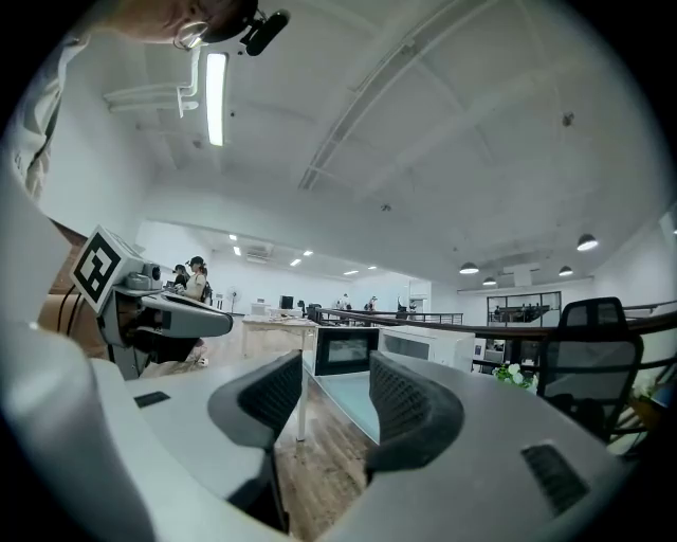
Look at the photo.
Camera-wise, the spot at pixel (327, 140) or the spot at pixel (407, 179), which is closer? the spot at pixel (327, 140)
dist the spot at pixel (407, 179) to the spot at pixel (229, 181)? 342 centimeters
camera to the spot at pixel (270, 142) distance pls 200 centimeters
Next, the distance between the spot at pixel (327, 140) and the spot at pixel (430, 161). 179 centimeters
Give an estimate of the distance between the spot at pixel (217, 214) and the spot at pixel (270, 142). 150 centimeters
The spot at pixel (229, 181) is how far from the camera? 241 centimeters
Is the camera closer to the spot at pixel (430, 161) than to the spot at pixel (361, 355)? no
